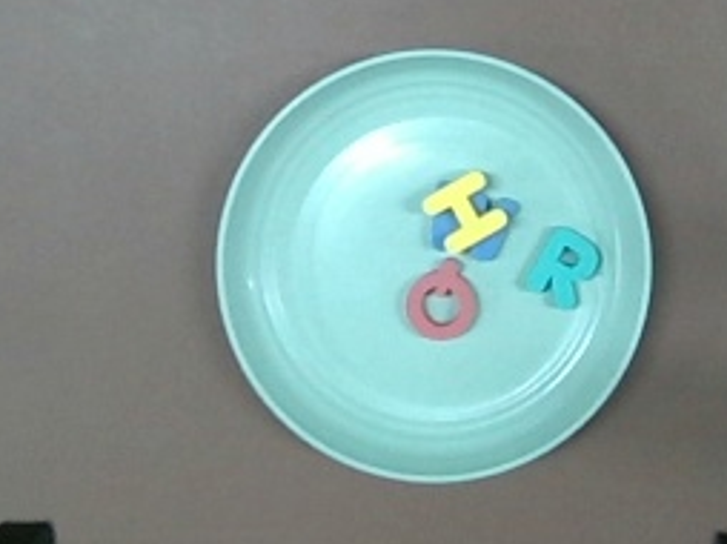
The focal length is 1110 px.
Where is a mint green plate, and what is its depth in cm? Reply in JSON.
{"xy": [321, 233], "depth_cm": 52.9}
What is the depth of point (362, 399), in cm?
52.9
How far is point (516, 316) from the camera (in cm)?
52.8
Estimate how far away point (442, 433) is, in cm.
52.4
